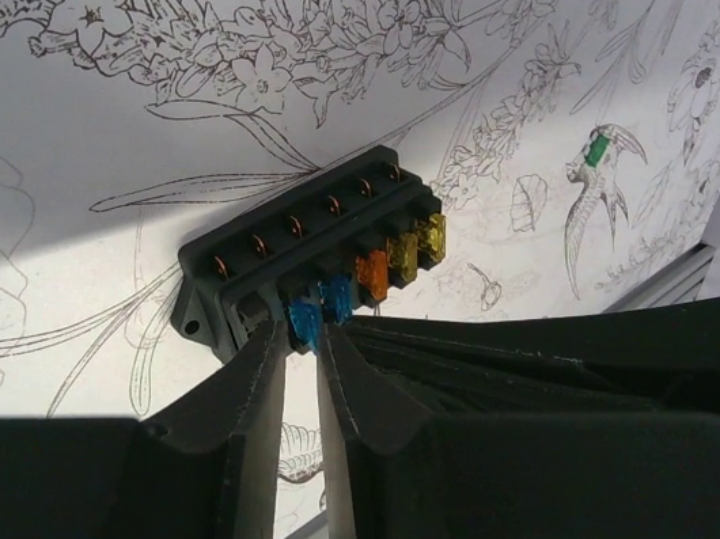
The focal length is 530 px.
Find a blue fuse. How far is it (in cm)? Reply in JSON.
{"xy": [304, 314], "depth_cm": 17.2}
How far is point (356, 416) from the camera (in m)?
0.08
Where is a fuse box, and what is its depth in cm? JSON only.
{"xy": [319, 253], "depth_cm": 17.7}
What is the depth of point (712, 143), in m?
0.46
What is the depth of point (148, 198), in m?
0.16
